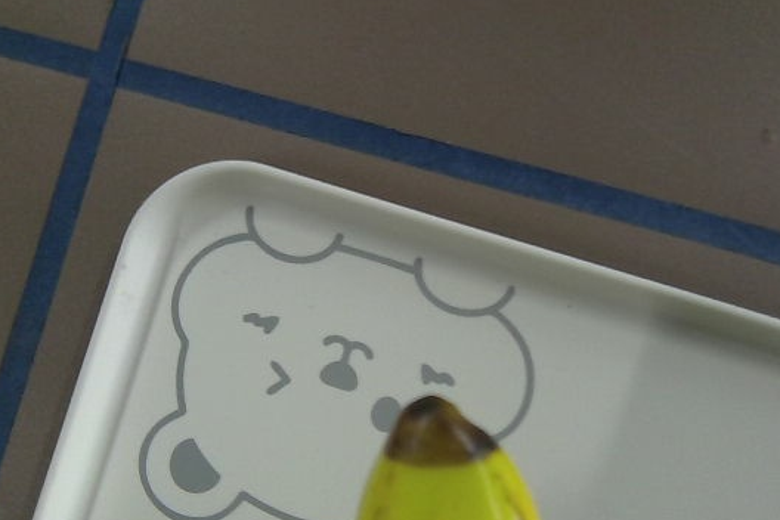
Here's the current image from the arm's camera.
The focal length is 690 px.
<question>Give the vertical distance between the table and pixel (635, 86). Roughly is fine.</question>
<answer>Roughly 0.00 meters.</answer>
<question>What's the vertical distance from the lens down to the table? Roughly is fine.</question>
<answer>Roughly 0.21 meters.</answer>
